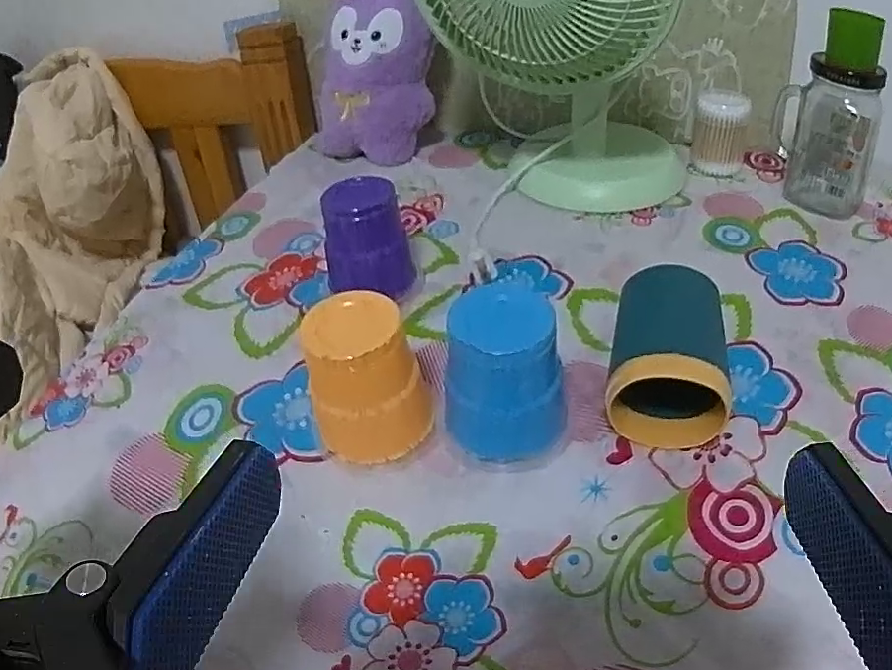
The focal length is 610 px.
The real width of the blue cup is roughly six centimetres.
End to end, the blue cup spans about ten centimetres.
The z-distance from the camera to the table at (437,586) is twenty-six centimetres.
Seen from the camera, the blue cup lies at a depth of twenty-eight centimetres.
